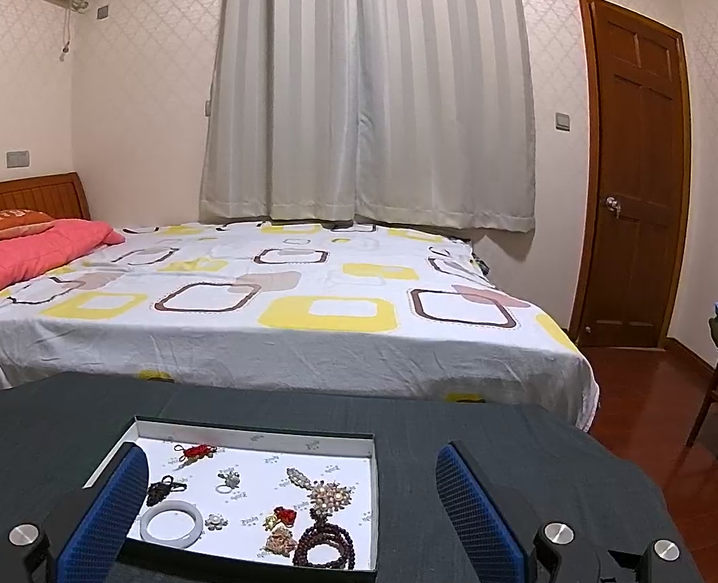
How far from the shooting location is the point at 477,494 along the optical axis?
0.090m

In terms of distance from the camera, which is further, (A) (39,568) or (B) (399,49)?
(B) (399,49)

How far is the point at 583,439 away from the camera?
56.5 cm

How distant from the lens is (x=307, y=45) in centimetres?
181.6

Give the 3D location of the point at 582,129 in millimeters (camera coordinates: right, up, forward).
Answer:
(1242, 899, 1944)

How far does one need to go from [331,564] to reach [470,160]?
1.947m

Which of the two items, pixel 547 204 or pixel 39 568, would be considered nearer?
pixel 39 568

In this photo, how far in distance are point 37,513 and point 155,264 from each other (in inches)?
41.76

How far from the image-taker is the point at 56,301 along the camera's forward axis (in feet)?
2.956

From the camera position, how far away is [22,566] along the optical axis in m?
0.046

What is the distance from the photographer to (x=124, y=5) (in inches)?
70.43

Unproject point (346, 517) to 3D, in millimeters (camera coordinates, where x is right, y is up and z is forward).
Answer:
(-7, -242, 407)

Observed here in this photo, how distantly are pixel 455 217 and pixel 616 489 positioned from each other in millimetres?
1684

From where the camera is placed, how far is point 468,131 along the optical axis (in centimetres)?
191.7

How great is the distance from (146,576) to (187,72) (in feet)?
7.607

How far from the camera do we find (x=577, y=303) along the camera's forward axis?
2.184 metres

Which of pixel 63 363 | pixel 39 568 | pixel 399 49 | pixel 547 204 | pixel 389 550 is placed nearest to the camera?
pixel 39 568

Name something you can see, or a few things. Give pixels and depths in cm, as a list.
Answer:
- tray (365, 440): 50.5 cm
